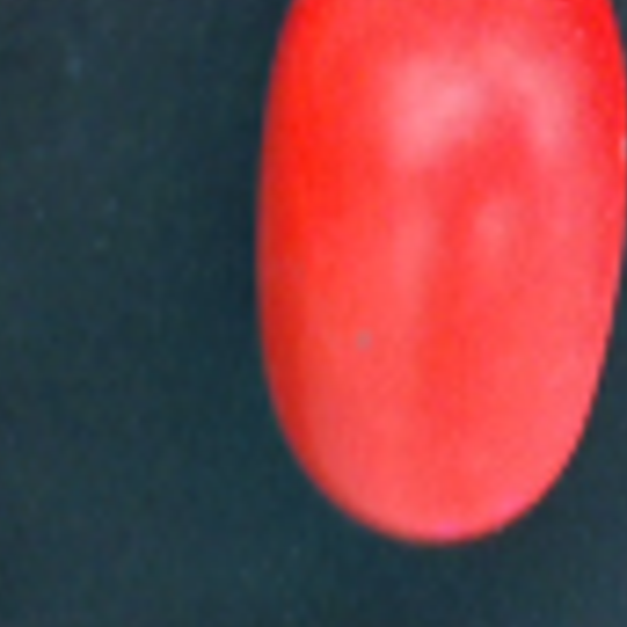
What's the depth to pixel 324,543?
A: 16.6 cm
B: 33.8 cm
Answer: A
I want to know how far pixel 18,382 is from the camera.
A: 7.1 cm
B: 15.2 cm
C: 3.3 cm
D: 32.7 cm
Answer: B
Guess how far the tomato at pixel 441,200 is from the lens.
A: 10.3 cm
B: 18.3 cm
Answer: A
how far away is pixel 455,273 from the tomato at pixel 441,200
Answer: 0.7 cm
